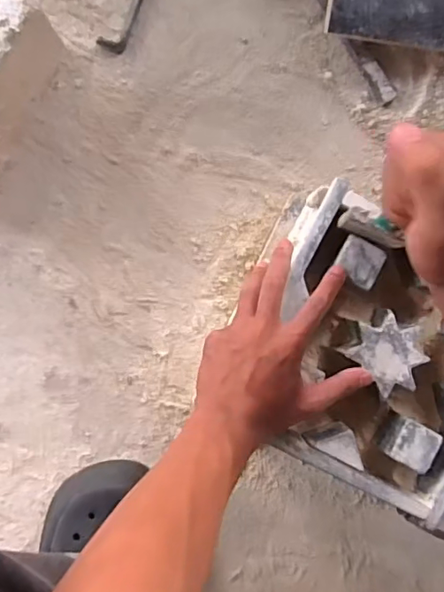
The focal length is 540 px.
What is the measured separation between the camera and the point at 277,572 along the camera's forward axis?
59.5 centimetres

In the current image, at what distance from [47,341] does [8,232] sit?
0.120 m

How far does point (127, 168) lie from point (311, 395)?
31.1cm

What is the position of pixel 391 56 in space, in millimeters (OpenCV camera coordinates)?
(191, -269, 597)

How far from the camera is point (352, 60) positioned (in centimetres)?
59.0

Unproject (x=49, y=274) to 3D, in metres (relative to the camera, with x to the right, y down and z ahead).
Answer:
(-0.178, -0.022, 0.577)

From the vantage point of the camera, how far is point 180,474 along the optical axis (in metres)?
0.320

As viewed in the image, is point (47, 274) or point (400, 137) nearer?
point (400, 137)

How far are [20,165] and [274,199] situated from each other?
269 mm

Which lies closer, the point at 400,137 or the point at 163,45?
the point at 400,137

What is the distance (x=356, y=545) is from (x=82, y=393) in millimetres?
351

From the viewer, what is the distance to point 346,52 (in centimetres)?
59.0

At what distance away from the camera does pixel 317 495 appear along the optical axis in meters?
0.599

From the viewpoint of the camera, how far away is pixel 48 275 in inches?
22.72

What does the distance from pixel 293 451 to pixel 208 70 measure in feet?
1.322

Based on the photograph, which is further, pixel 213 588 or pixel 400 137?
pixel 213 588

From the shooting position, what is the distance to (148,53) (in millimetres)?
579

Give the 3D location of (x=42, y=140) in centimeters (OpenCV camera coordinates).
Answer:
(-18.6, -16.3, 58.0)

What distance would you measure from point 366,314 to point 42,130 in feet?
1.263

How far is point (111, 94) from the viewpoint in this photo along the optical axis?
0.582 m

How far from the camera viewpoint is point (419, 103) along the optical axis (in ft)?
1.948
